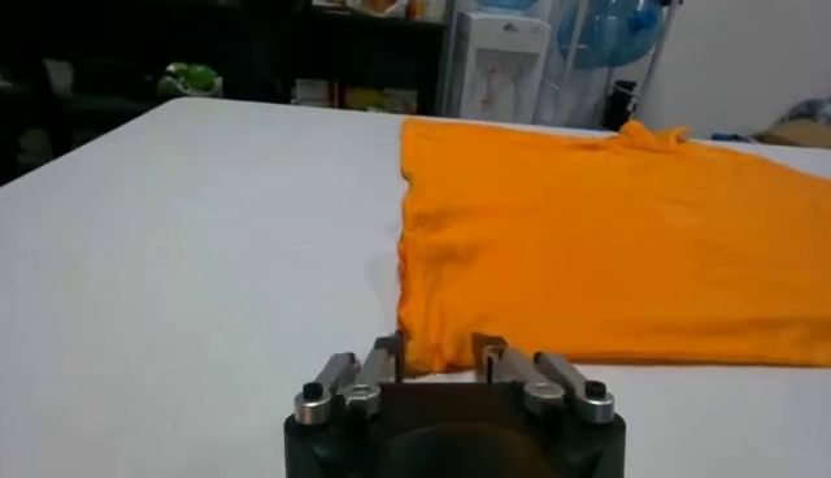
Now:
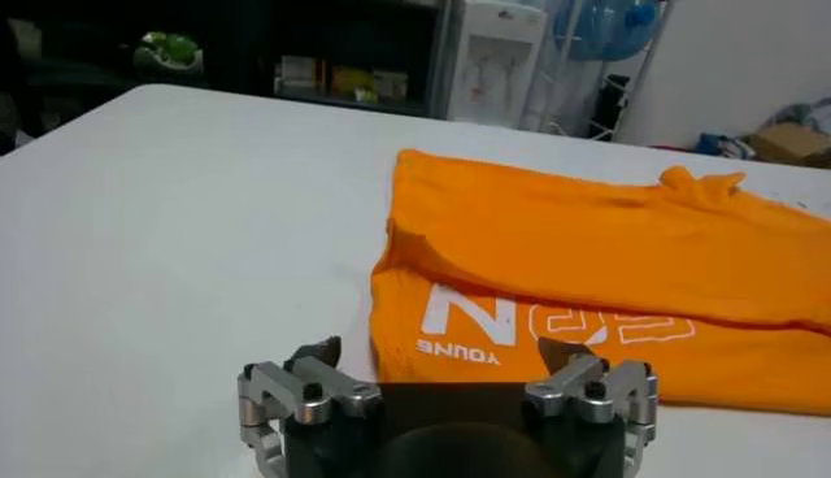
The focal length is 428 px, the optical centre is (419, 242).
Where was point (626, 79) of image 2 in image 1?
[633, 84]
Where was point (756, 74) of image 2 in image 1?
[764, 73]
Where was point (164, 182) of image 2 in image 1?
[202, 175]
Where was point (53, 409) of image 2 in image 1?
[126, 351]
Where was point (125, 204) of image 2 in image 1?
[169, 193]
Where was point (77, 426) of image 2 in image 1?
[147, 364]
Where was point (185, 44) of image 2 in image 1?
[205, 73]
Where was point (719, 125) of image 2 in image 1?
[732, 125]
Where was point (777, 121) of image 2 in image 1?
[789, 118]
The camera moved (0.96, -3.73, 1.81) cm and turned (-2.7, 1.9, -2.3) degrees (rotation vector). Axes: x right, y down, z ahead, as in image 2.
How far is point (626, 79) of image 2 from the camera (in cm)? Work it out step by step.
Match in image 1: (633, 84)
Lens distortion: small
Corrected for the turn = (633, 84) rotated by (2.7, -1.9, 2.3) degrees = (626, 72)
Shift in y = 72 − 79 = -7 px, too small to triangulate
Depth by eye ≈ 182.2 cm
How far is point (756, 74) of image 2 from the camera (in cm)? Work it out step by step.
Match in image 1: (764, 73)
Lens distortion: small
Corrected for the turn = (764, 73) rotated by (2.7, -1.9, 2.3) degrees = (754, 68)
Shift in y = 68 − 74 = -6 px, too small to triangulate
Depth by eye ≈ 200.9 cm
